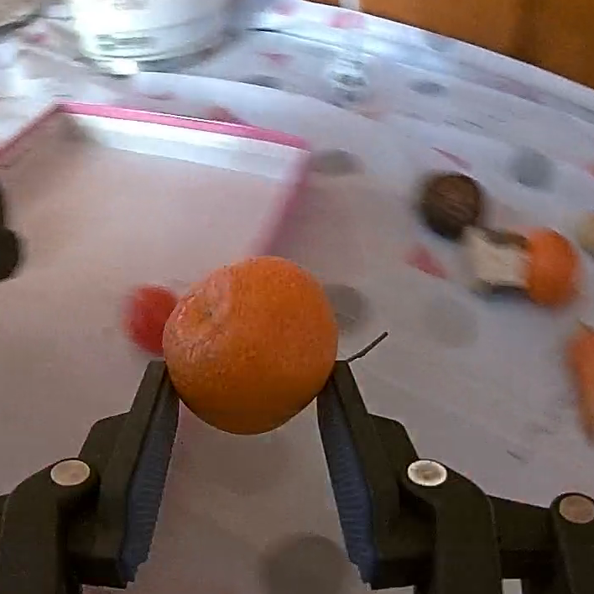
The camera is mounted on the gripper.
gripper aperture needed for the orange fruit at [250, 341]? Tell me briefly. Probably around 0.039 m.
For the log: distance between the carrot at [591, 361] and the orange fruit at [250, 341]? Tell me briefly. Estimated: 0.193 m.
What's the depth to the orange fruit at [250, 341]? Tell me briefly. About 0.102 m from the camera.
